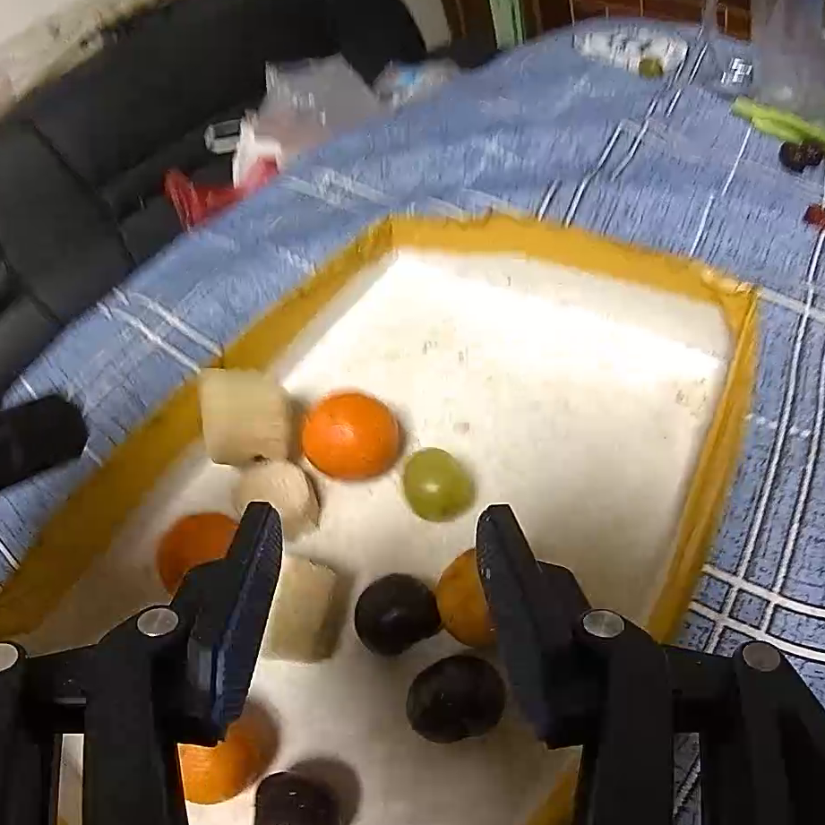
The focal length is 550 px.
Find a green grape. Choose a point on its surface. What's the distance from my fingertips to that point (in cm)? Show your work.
Where the fingertips would meet: pixel (378, 525), depth ≈ 12.9 cm
Green grape: pixel (435, 481), depth ≈ 18.5 cm
Forward = object depth − fingertip depth = 18.5 − 12.9 = 5.6 cm
Right of the fingertips ≈ 2.0 cm
Down from the fingertips ≈ 0.0 cm
Distance = √(forward² + right² + down²) = √(5.6² + 2.0² + 0.0²) = 5.9 cm
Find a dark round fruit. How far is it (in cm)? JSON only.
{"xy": [455, 699], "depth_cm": 13.0}
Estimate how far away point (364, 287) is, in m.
0.278
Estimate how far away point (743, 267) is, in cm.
23.0
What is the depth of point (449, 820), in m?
0.119
